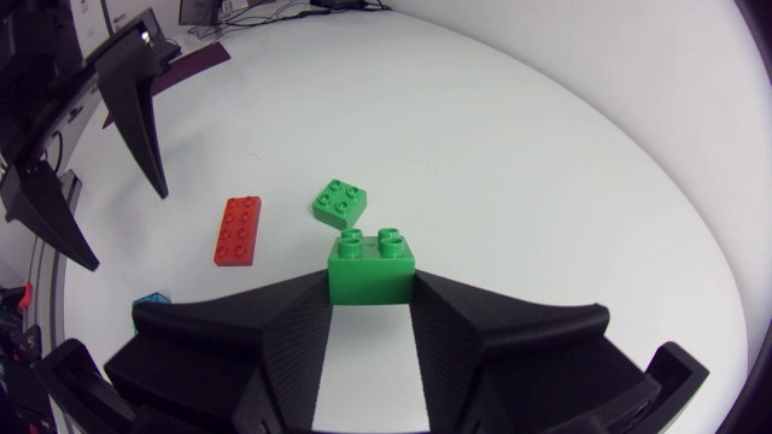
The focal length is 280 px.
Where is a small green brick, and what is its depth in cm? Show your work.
Location: (370, 263)
Opposite edges: (328, 266), (414, 266)
Size in pixels = 414 - 328 = 86 px
Real size ≈ 3.1 cm
Distance from the camera = focal length × real size / size in pixels = 280 × 3.1 / 86 = 10.1 cm
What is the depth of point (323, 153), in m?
0.271
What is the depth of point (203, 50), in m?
0.581
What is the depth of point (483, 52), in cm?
49.1
